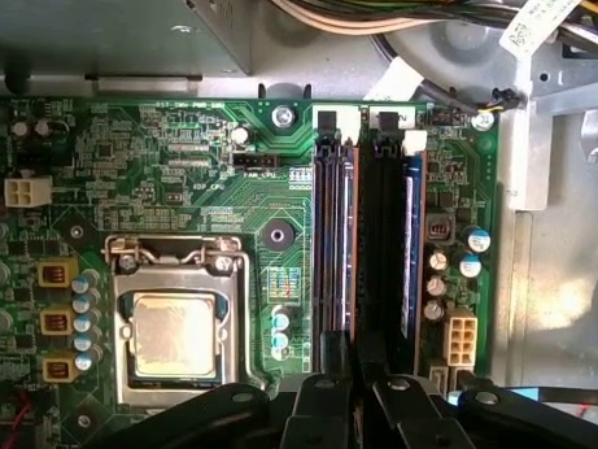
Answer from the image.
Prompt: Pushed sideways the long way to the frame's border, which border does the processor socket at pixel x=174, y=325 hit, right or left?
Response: right

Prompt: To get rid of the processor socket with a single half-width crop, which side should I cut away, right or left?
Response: left

